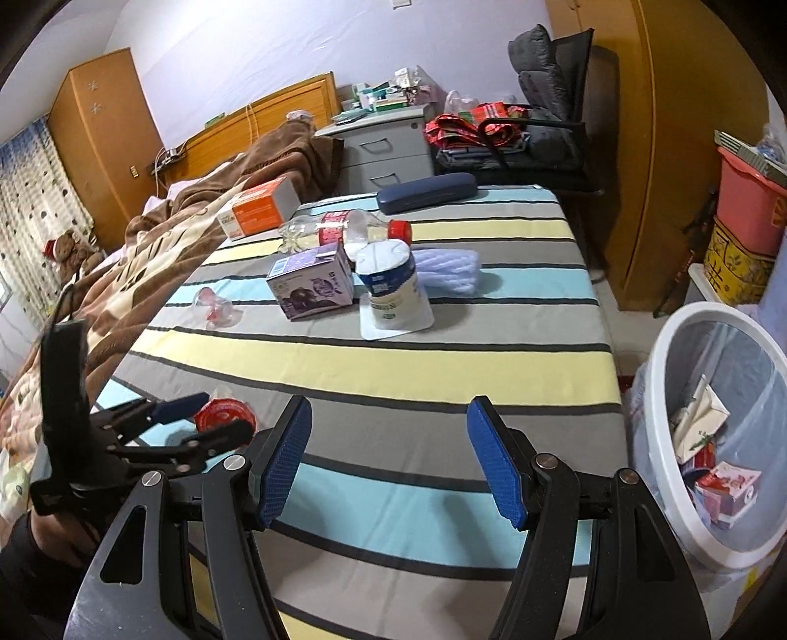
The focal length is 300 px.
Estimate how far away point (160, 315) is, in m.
0.387
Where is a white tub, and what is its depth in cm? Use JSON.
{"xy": [394, 286], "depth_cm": 22.0}
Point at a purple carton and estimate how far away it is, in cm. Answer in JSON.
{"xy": [315, 283], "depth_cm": 26.4}
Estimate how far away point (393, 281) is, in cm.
21.8
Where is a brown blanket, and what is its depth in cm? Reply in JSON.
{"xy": [206, 211], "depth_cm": 79.6}
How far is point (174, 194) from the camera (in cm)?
133.1
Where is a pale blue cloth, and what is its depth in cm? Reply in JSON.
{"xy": [452, 271], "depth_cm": 25.3}
